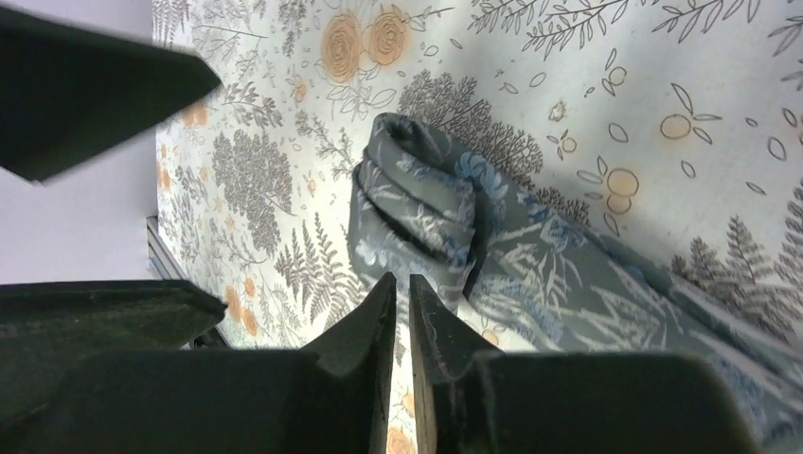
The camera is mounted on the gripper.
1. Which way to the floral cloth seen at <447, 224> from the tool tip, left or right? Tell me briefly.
In this image, the floral cloth seen at <447, 224> sits on the gripper's right.
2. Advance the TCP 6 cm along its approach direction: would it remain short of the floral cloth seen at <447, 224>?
No.
